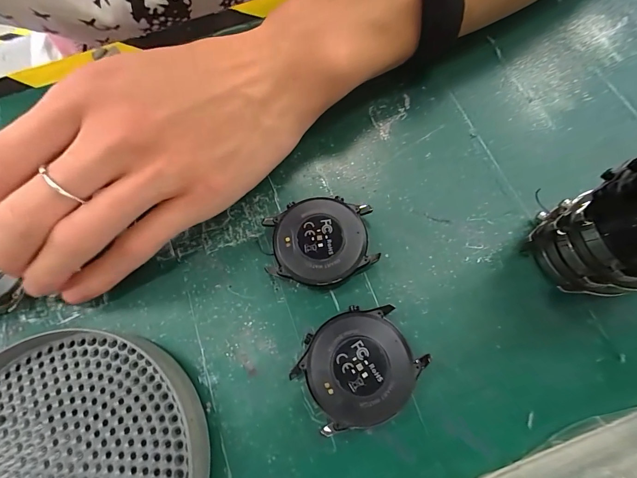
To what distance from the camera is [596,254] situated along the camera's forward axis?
0.426ft

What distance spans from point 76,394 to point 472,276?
0.606 feet

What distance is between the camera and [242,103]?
14.4 centimetres

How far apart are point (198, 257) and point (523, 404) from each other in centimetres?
16.2

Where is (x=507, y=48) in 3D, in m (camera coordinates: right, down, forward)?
(0.115, -0.116, 0.197)

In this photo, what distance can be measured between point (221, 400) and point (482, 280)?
132 millimetres

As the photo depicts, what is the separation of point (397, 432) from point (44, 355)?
0.522 ft

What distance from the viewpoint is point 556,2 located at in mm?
212

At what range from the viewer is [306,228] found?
15.5cm

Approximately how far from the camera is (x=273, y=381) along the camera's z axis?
0.144m

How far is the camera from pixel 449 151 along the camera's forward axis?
0.175 m

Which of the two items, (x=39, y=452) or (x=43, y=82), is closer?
(x=39, y=452)

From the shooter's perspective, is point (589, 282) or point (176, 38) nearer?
point (589, 282)

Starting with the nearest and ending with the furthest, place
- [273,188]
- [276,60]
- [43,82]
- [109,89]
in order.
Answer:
[109,89] → [276,60] → [273,188] → [43,82]

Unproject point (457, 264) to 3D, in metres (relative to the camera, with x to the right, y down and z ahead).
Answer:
(0.067, 0.012, 0.155)

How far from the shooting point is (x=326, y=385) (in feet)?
0.436

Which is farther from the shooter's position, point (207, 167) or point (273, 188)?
point (273, 188)

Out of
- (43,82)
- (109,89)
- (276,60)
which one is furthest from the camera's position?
(43,82)

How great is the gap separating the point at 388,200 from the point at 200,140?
95 mm

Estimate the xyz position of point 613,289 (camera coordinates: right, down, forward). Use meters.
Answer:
(0.124, 0.021, 0.136)

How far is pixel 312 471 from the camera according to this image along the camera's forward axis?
0.432 feet

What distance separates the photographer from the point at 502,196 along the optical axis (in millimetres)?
166

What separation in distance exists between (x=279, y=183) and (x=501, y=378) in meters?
0.139
